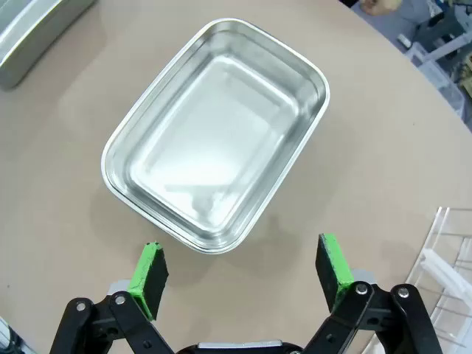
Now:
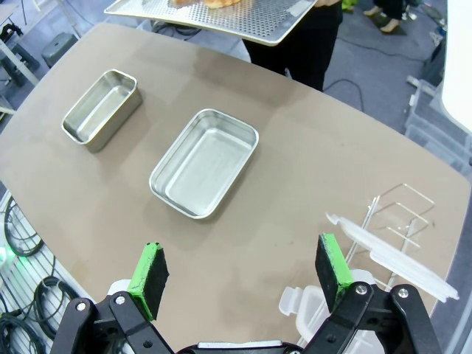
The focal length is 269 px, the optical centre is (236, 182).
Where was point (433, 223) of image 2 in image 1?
out of view
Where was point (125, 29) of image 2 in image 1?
out of view
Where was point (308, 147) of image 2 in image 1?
[376, 118]
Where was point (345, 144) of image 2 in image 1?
[417, 124]
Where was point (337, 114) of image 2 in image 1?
[408, 77]
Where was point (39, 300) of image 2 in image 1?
out of view
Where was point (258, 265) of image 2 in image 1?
[294, 307]
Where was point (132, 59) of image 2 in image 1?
out of view
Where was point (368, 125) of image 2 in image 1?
[439, 102]
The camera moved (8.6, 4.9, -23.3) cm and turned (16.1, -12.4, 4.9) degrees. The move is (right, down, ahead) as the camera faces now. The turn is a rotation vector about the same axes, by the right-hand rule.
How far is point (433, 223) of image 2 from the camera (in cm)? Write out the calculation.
Same point in image 1: out of view, so can't triangulate
Estimated depth ≈ 40.7 cm
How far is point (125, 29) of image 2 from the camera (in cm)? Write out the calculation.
Same point in image 1: out of view, so can't triangulate
Estimated depth ≈ 69.1 cm
